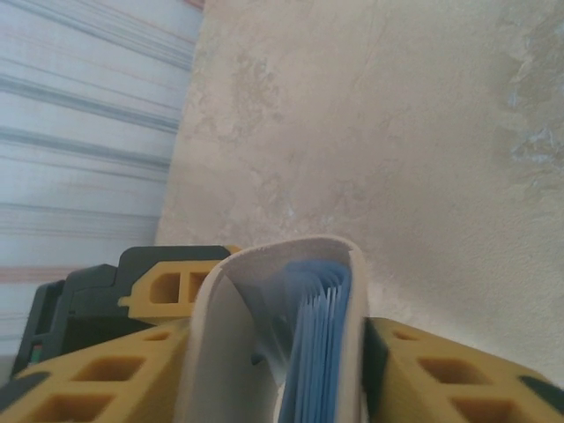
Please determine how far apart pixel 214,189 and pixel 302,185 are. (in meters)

Roughly 0.173 meters.

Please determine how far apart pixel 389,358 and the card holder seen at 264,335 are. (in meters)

Roughly 0.058 meters.

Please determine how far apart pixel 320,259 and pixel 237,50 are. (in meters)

Roughly 0.417 meters.

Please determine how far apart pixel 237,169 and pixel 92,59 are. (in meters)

Roughly 0.325 meters.

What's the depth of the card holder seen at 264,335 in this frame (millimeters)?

Roughly 122 millimeters.

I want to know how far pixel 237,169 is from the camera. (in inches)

Roughly 16.6 inches.

